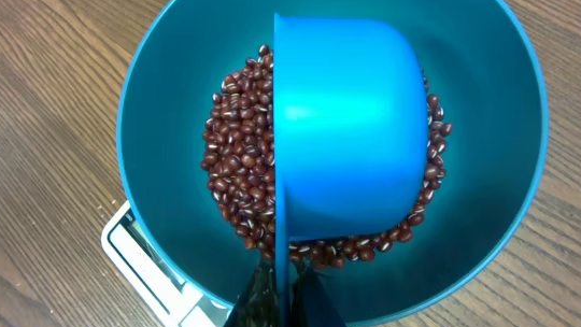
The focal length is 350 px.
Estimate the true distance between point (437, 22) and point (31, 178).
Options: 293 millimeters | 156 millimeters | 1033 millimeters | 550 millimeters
293 millimeters
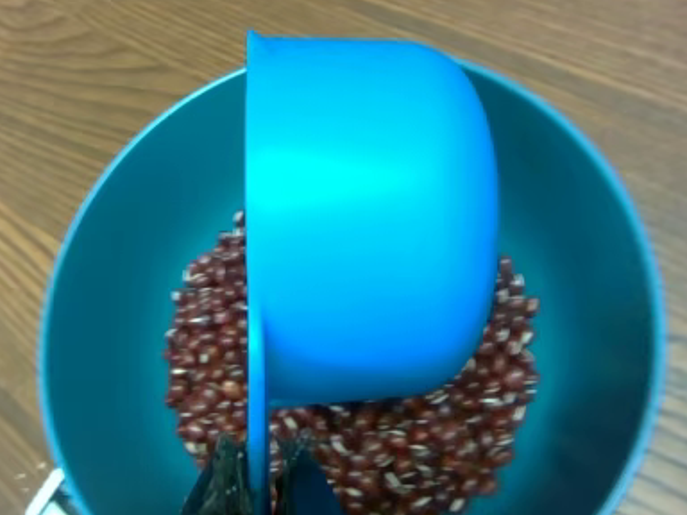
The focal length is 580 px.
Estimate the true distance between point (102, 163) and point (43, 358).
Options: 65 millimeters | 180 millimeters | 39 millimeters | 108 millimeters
180 millimeters
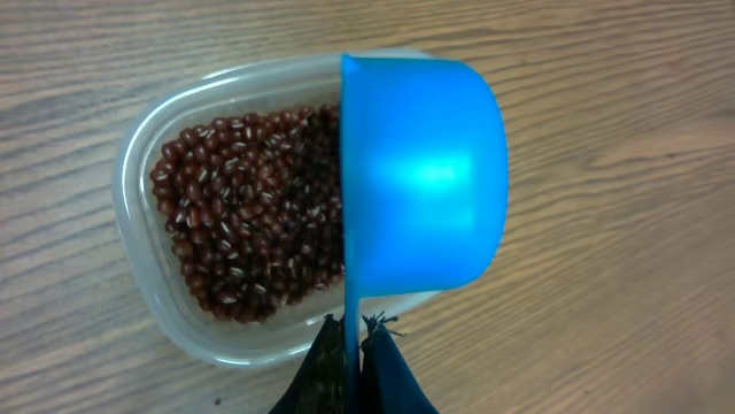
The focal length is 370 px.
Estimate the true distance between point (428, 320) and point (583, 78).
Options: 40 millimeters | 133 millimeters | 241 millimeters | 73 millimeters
241 millimeters
